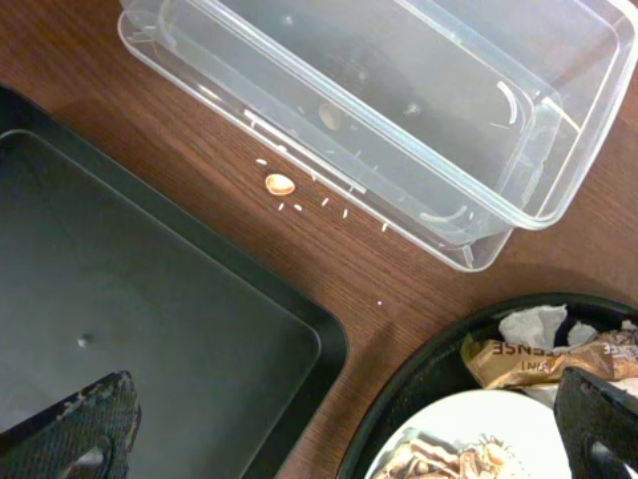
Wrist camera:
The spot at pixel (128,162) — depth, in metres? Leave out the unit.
0.302
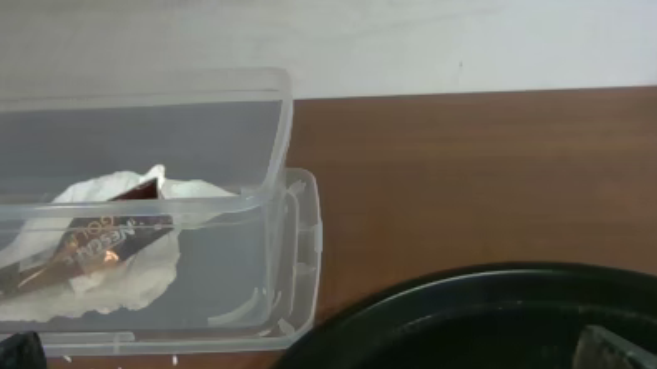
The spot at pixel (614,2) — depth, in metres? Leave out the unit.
0.579
